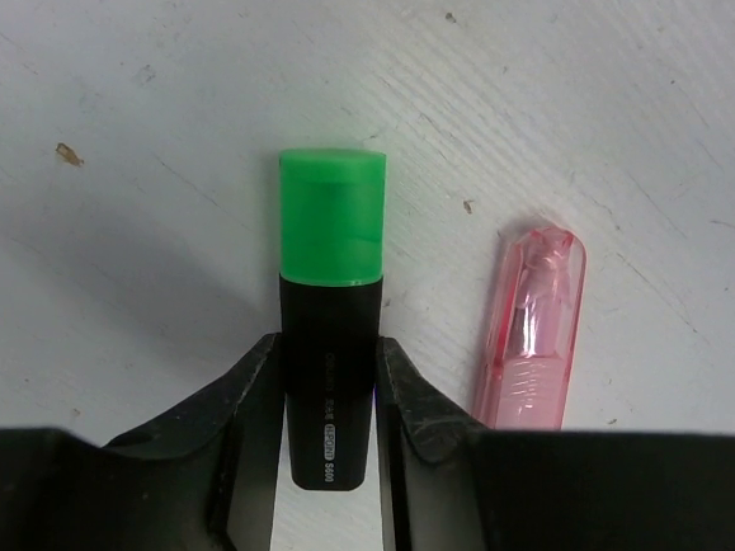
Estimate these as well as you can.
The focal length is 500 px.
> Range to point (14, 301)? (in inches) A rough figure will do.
5in
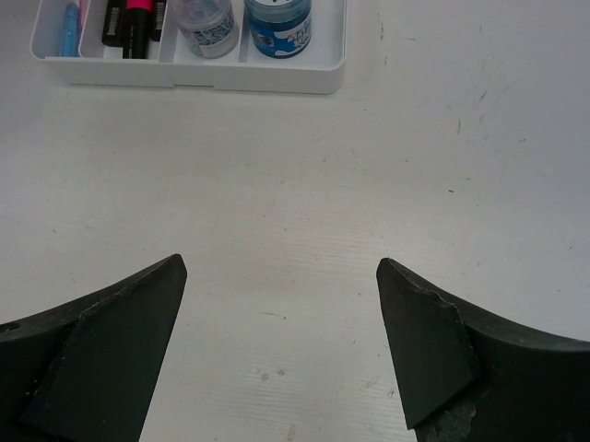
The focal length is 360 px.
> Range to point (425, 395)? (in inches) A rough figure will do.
4in
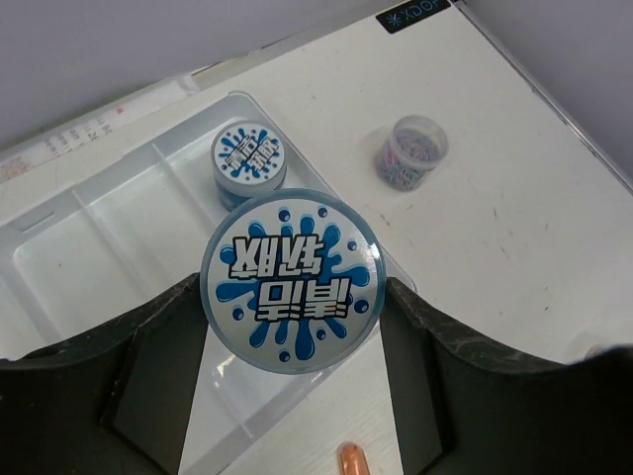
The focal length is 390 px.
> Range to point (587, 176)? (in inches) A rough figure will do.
18in
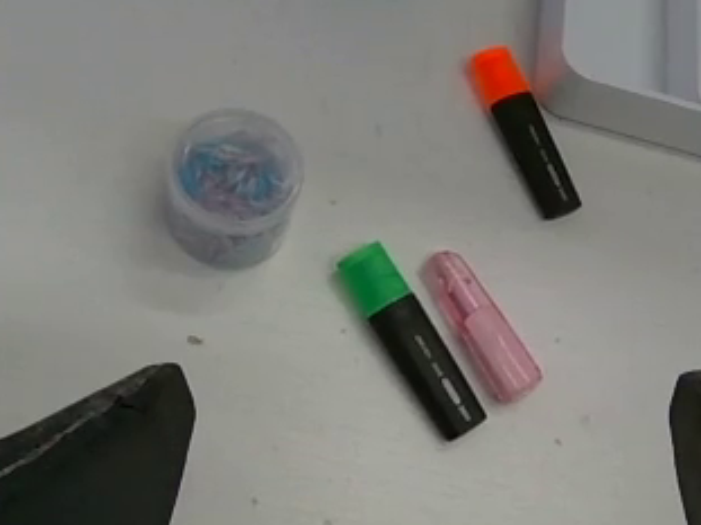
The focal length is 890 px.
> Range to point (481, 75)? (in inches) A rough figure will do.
20in
